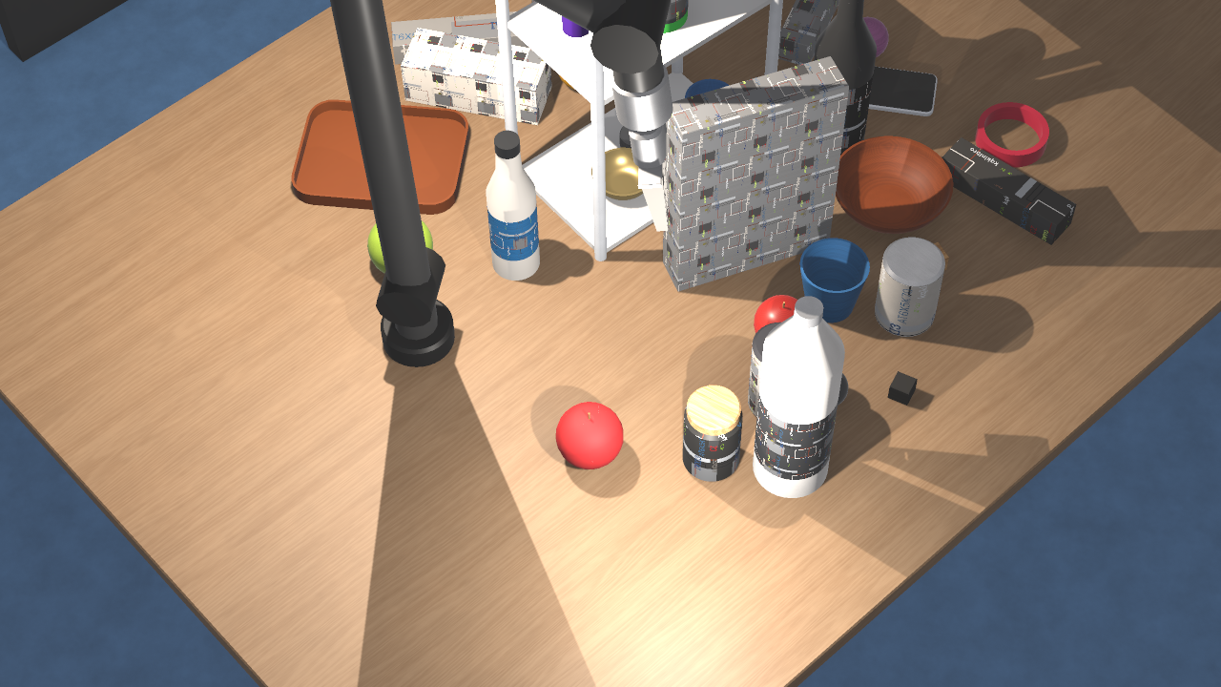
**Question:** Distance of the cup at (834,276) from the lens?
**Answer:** 2.50 m.

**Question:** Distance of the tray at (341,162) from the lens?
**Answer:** 2.64 m.

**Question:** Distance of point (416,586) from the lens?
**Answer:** 2.27 m.

